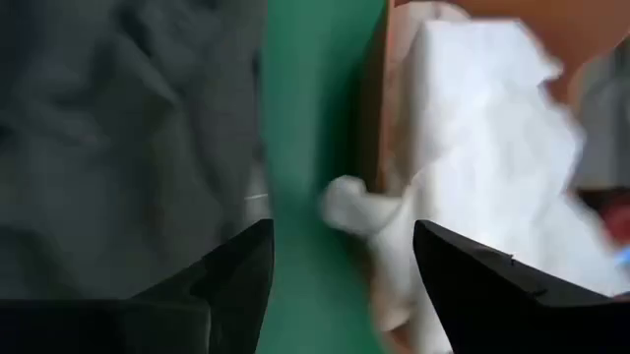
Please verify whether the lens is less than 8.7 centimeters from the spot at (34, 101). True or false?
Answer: False
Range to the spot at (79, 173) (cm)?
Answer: 15.1 centimeters
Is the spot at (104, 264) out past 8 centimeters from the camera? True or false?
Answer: True
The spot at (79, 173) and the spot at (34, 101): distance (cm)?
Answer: 3.6 centimeters
